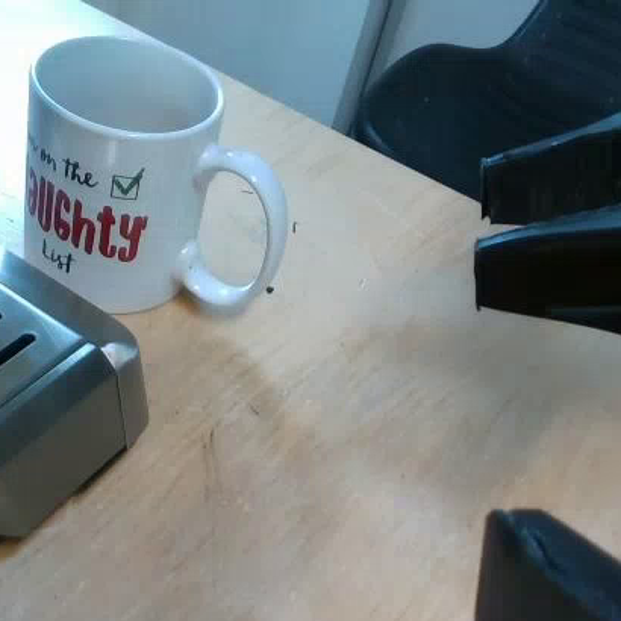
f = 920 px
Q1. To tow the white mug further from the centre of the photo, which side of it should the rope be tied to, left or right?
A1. left

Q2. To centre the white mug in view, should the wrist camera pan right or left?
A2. left

